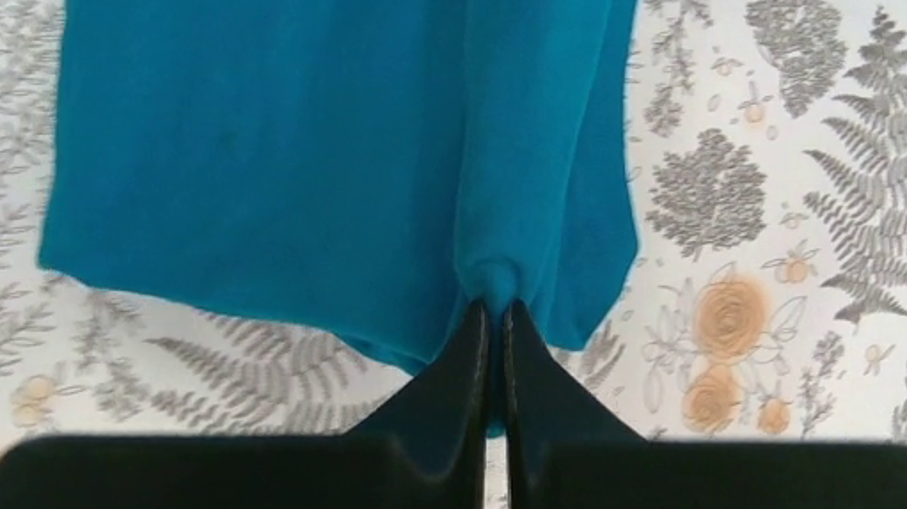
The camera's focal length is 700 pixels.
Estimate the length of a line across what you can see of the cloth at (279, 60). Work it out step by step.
Real size ≈ 21.2 cm
Opposite edges: (64, 41), (622, 91)
Size in the image = √((622 - 64)² + (91 - 41)²) = 560 px
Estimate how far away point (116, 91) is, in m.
0.240
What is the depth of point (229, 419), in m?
0.269
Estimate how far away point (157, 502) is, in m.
0.032
